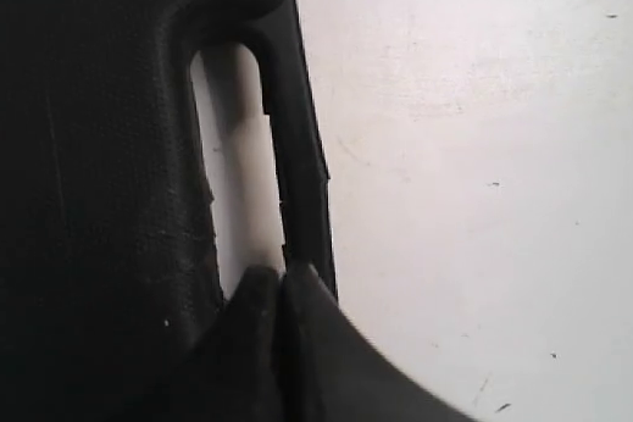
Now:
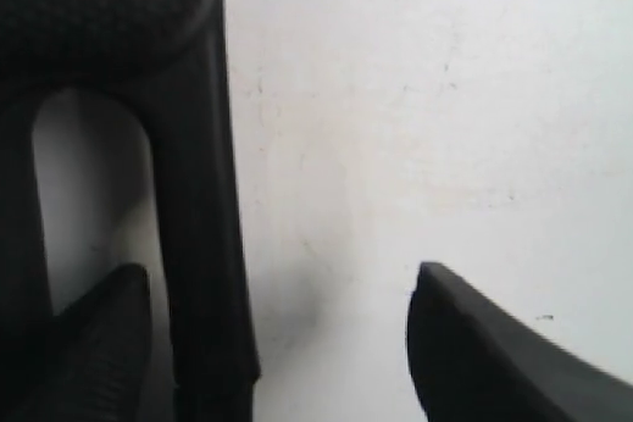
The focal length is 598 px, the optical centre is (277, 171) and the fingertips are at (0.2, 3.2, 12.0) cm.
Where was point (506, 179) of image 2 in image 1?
[454, 97]
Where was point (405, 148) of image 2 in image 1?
[391, 81]
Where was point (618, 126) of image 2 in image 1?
[516, 62]
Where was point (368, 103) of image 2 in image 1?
[367, 56]
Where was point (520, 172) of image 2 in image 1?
[462, 93]
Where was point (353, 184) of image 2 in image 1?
[364, 105]
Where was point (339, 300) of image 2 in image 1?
[363, 178]
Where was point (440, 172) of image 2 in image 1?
[415, 95]
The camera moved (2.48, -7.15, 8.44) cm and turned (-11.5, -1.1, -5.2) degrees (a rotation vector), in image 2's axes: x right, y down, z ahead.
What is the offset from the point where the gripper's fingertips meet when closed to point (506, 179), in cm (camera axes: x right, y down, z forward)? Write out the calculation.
Match in image 1: (454, 97)
Lens distortion: small
Without the rotation = (454, 97) rotated by (11.5, 1.1, 5.2) degrees = (487, -12)
Disparity in y = -12 − 179 = -191 px
Pixels from centre = -12 − 171 = -183 px
Depth = (focal length × move down − pixels from centre × move ahead) / disparity = (598 × (-7.15) − (-183) × 8.44) / (-191) = (-4275.7 − (-1544.52)) / (-191) = -2731.18 / (-191) = 14.3 cm
Right of the camera = (x − centre x) × depth / focal length = (506 − 277) × 14.3 / 598 = 5.5 cm
Down from the camera = (y − centre y) × depth / focal length = (179 − 171) × 14.3 / 598 = 0.2 cm
Offset = (right, down, depth) − fingertips = (5.5, 0.2, 14.3) − (0.2, 3.2, 12.0) = (5.3, -3.0, 2.3) cm
Between the fingers? no
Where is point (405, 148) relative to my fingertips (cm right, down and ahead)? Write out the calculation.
Match in image 1: (391, 81)
Lens distortion: small
Without the rotation = (391, 81) rotated by (11.5, 1.1, 5.2) degrees = (423, -36)
Disparity in y = -36 − 148 = -184 px
Pixels from centre = -36 − 171 = -207 px
Depth = (focal length × move down − pixels from centre × move ahead) / disparity = (598 × (-7.15) − (-207) × 8.44) / (-184) = (-4275.7 − (-1747.08)) / (-184) = -2528.62 / (-184) = 13.7 cm
Right of the camera = (x − centre x) × depth / focal length = (405 − 277) × 13.7 / 598 = 2.9 cm
Down from the camera = (y − centre y) × depth / focal length = (148 − 171) × 13.7 / 598 = -0.5 cm
Offset = (right, down, depth) − fingertips = (2.9, -0.5, 13.7) − (0.2, 3.2, 12.0) = (2.7, -3.7, 1.7) cm
Between the fingers? no
